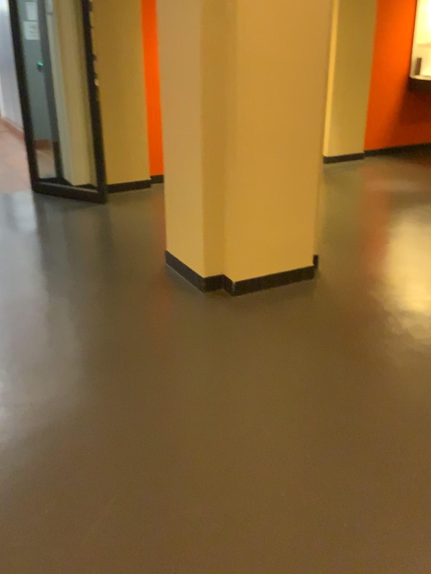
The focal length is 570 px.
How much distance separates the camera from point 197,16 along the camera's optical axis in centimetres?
282

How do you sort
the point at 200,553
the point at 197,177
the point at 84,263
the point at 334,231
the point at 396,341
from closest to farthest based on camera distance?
the point at 200,553 < the point at 396,341 < the point at 197,177 < the point at 84,263 < the point at 334,231

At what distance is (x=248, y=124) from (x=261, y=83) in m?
0.21

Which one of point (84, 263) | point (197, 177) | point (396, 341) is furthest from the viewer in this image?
point (84, 263)

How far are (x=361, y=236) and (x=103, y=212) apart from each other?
7.04ft

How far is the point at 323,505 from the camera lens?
186 cm

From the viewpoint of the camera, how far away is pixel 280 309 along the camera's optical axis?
10.3ft

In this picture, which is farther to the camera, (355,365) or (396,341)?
(396,341)

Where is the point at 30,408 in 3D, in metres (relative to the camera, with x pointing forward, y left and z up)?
(2.33, 0.74, -0.49)

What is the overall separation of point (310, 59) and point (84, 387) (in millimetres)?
2001

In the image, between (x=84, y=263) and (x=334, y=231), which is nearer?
(x=84, y=263)

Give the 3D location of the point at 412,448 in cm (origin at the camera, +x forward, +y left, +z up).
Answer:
(211, -71, -59)

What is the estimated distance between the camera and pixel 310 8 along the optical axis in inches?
113

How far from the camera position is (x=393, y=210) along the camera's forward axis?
4.93 m

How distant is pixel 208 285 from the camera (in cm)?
341

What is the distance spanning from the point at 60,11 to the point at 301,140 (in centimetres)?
268

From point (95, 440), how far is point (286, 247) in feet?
5.58

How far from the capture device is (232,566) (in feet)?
5.42

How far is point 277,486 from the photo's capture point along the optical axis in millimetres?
1933

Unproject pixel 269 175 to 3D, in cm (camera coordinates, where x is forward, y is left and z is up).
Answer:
(313, -30, 61)

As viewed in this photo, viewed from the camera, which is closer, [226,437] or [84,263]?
[226,437]

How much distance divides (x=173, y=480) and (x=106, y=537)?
30cm

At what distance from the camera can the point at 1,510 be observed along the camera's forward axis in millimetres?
1844
